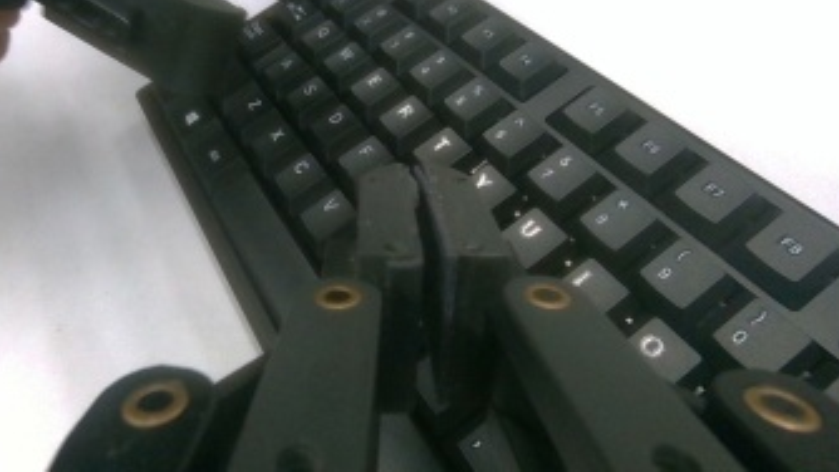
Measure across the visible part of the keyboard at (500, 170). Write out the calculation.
Real span ≈ 21.3 cm
Endpoints: (148, 117), (829, 220)
Span in the image = sqrt((829 - 148)^2 + (220 - 117)^2) = 689 px
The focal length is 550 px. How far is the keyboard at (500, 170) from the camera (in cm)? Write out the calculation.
Distance from the camera = focal length * real span / span in the image = 550 * 21.3 / 689 = 17.0 cm
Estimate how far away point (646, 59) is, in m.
0.192
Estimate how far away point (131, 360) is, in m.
0.170
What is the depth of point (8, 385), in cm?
17.5
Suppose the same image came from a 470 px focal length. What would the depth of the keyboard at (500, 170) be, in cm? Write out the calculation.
Distance from the camera = focal length * real span / span in the image = 470 * 21.3 / 689 = 14.5 cm
